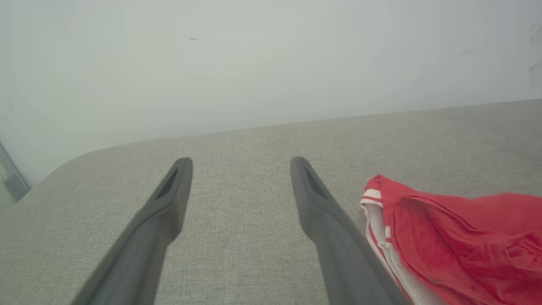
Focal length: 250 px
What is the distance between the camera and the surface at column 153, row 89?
58.7 cm.

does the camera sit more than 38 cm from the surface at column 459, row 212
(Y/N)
N.

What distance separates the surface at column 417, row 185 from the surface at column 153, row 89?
57.8 cm.

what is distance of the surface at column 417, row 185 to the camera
29.1 cm.

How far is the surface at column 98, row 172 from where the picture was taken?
38.5 cm.

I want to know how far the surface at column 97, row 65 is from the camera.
54.8 cm.

